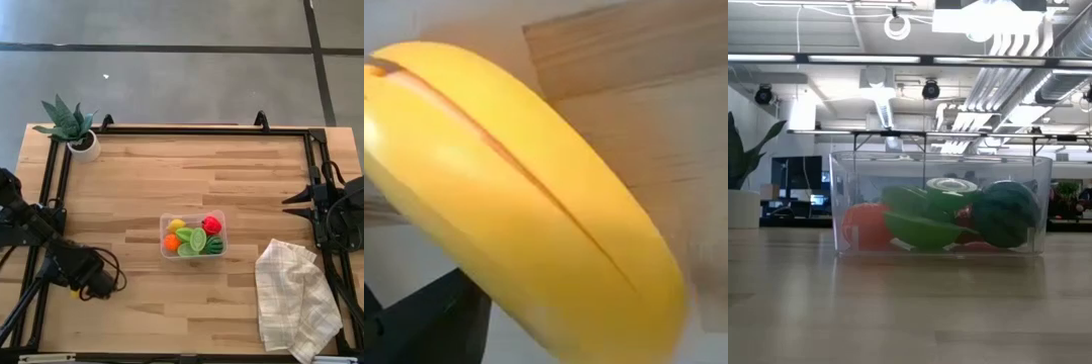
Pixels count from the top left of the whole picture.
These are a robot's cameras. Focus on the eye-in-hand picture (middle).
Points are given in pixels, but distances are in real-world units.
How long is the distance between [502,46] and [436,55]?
1.6 centimetres

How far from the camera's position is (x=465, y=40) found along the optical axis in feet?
0.309

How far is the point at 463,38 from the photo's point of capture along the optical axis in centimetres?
9.4

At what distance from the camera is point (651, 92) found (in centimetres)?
8.8

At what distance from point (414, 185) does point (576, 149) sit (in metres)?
0.027

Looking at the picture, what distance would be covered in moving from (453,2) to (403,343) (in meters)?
0.062

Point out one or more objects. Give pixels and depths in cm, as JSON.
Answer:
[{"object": "banana", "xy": [515, 212], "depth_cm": 7.4}]

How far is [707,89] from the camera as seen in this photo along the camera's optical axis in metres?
0.084

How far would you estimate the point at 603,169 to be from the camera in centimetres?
7.9

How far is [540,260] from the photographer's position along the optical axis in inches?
2.98

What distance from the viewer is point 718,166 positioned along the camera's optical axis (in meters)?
0.092

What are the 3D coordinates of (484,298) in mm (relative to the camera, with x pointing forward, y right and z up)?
(97, -12, -24)

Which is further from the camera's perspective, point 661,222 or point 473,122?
point 661,222

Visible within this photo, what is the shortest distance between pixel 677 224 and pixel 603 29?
4.6cm

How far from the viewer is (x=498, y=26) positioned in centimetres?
9.0

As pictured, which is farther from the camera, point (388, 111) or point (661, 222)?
point (661, 222)

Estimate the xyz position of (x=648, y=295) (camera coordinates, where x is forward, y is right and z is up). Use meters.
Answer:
(0.081, 0.018, -0.020)

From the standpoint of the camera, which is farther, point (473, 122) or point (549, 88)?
point (549, 88)
